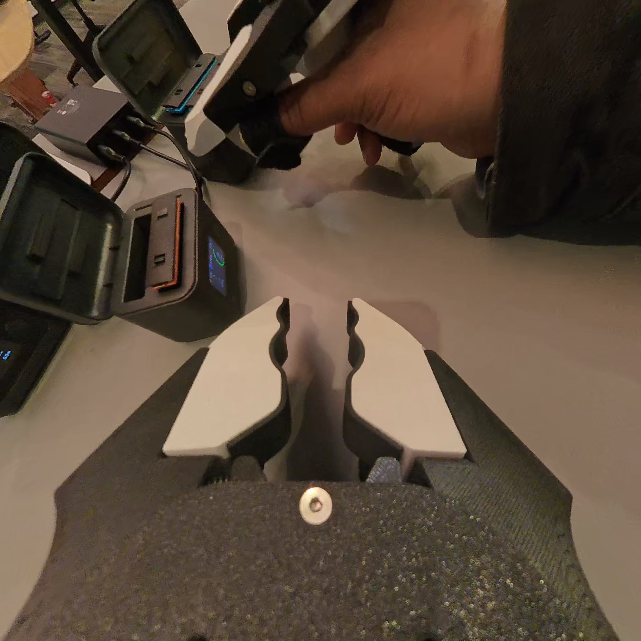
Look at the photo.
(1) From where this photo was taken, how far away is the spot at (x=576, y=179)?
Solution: The depth is 11.4 cm.
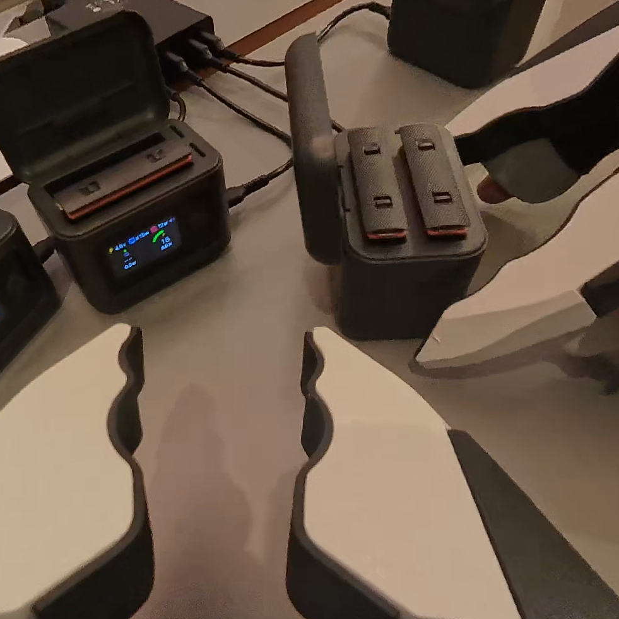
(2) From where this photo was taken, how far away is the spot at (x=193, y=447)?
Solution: The depth is 18.5 cm.
